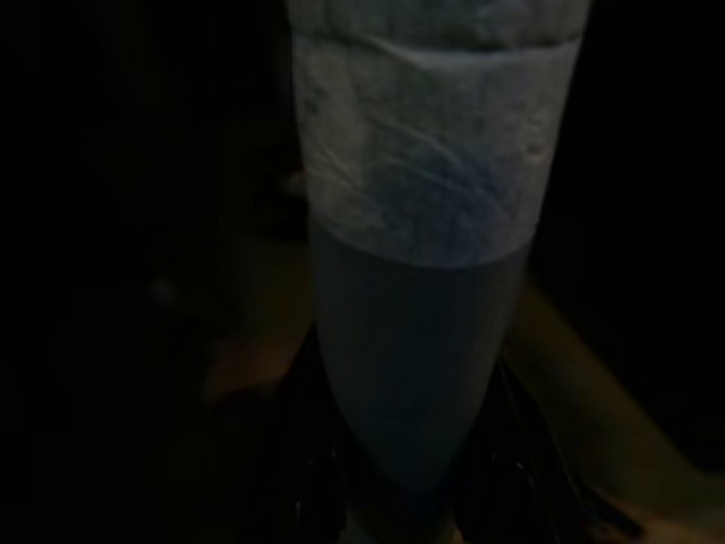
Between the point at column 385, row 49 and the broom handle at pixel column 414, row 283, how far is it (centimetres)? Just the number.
2.5
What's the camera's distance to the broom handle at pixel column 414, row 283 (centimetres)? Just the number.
5.3
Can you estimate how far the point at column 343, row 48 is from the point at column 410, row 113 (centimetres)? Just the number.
1.0
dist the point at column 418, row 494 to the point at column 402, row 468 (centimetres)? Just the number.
0.7
